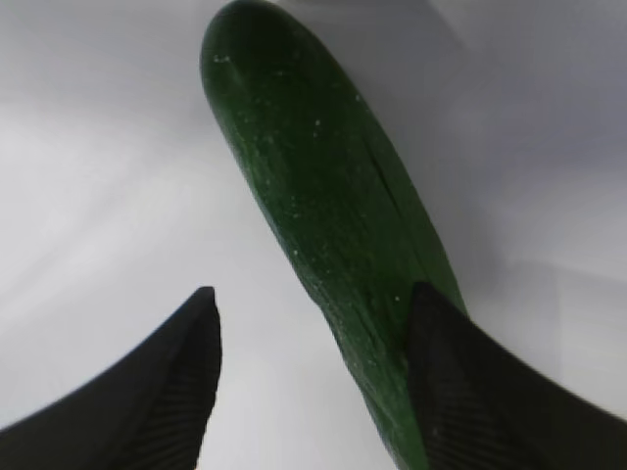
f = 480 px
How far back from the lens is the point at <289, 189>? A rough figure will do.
0.12 m

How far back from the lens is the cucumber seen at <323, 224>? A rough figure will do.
0.12 m

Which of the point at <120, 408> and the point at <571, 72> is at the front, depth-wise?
the point at <120, 408>

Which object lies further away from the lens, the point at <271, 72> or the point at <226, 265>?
the point at <226, 265>

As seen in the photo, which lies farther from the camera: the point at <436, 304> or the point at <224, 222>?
the point at <224, 222>

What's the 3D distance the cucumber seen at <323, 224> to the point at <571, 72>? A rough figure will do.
0.10 m

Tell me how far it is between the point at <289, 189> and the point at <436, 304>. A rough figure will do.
0.04 m

